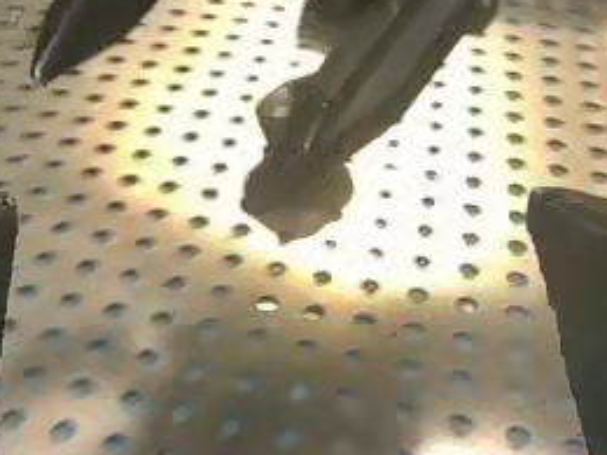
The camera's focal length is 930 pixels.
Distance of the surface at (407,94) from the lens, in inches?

It's roughly 8.2 in from the lens.

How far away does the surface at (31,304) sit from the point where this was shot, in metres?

Roughly 0.275 m from the viewpoint.

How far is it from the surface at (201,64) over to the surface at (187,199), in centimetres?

Just about 8.5 cm.

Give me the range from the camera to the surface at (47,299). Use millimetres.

Depth: 277 mm.

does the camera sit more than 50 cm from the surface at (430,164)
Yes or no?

no

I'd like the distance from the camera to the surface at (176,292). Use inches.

Looks like 11.1 in.

